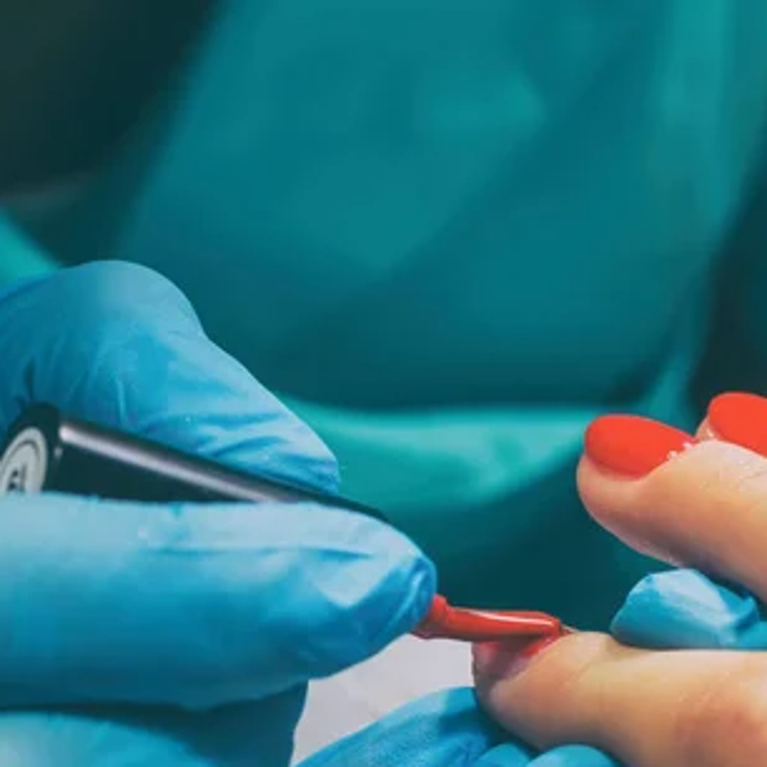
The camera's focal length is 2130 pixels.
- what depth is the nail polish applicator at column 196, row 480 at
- 9.4 in.
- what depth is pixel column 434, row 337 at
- 14.0 in.
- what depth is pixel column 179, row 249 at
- 12.6 in.
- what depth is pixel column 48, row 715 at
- 9.2 in.
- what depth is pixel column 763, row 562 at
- 10.0 in.
